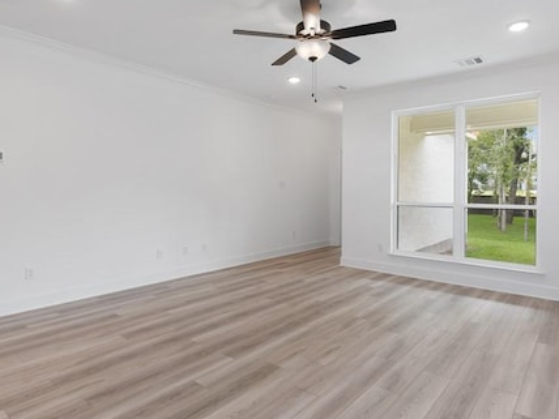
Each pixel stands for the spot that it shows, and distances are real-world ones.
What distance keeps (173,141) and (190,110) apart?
56cm

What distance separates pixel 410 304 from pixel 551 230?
192 cm

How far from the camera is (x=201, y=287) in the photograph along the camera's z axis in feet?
15.4

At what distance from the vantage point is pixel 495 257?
191 inches

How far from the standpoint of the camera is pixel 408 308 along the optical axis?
3.87m

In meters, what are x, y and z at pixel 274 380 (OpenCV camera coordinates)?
(-0.03, 1.12, 2.40)

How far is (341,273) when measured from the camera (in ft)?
18.1

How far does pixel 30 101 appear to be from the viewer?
3.77 metres

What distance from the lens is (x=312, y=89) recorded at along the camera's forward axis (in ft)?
18.6

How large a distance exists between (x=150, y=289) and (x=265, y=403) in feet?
9.53

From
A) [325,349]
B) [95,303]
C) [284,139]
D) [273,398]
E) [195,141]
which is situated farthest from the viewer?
[284,139]

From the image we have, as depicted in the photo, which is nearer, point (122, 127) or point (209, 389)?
point (209, 389)

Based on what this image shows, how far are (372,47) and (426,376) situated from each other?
3.25 m

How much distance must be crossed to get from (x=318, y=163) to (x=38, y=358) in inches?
240

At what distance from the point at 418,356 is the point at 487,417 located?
2.42 feet

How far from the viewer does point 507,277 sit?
14.9ft

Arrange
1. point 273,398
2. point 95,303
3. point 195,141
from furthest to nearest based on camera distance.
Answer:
point 195,141 > point 95,303 > point 273,398

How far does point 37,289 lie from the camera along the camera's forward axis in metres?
3.84

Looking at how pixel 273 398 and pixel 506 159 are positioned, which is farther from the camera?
pixel 506 159

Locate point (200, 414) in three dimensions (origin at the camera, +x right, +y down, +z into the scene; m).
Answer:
(-0.44, 1.14, 2.04)

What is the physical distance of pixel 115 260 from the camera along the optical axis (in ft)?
14.8

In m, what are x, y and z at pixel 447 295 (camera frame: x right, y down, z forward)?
(2.02, 1.03, 4.36)
